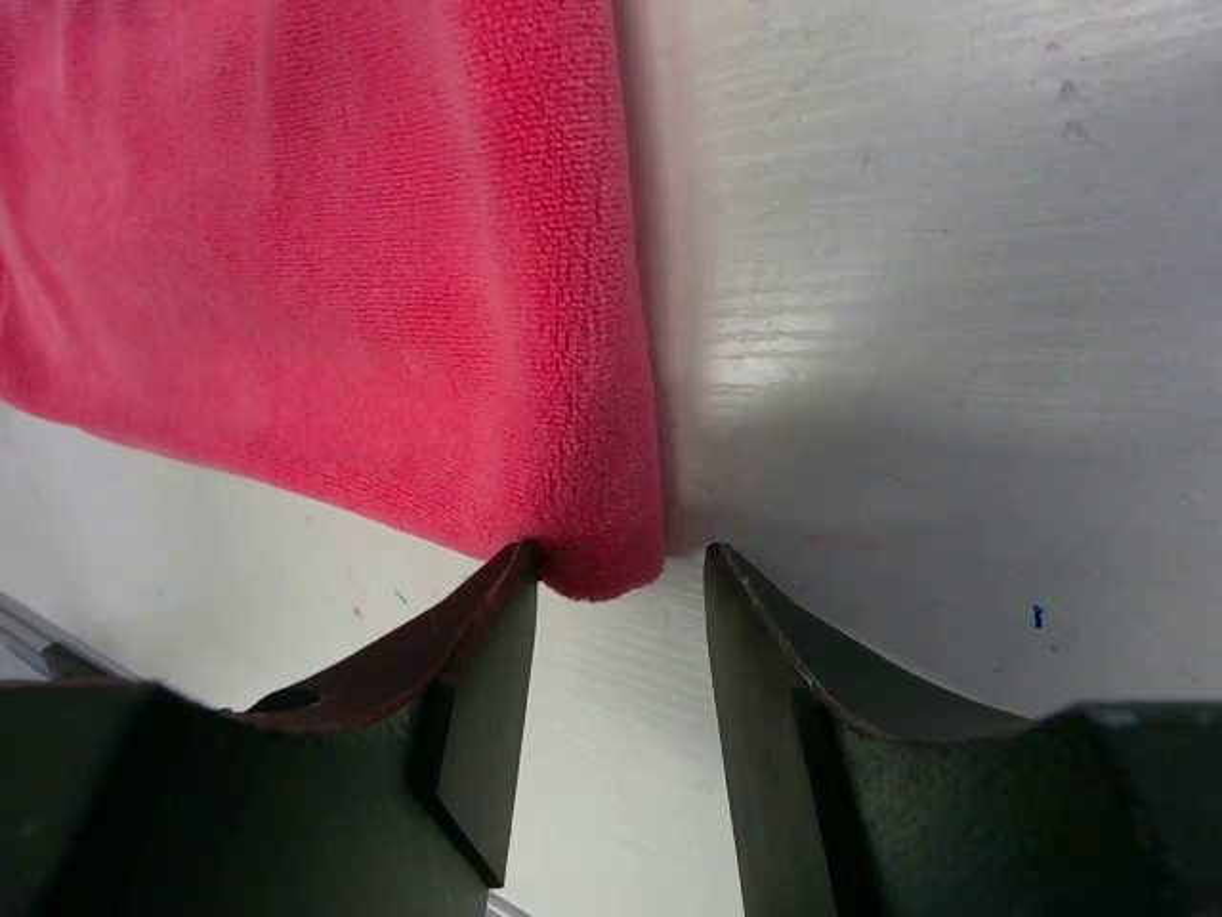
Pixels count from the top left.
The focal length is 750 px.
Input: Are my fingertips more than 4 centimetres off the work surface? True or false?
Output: False.
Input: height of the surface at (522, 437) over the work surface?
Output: Approx. 1.8 centimetres.
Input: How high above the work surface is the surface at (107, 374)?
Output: Approx. 1.7 centimetres.
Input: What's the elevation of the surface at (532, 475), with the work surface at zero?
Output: Approx. 1.9 centimetres.
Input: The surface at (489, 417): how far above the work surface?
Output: Approx. 1.5 centimetres.
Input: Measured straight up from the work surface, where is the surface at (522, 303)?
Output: Approx. 1.5 centimetres.
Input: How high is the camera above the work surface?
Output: Approx. 11.8 centimetres.
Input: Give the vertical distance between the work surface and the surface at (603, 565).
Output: Approx. 1.7 centimetres.
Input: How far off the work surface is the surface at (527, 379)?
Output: Approx. 1.6 centimetres.
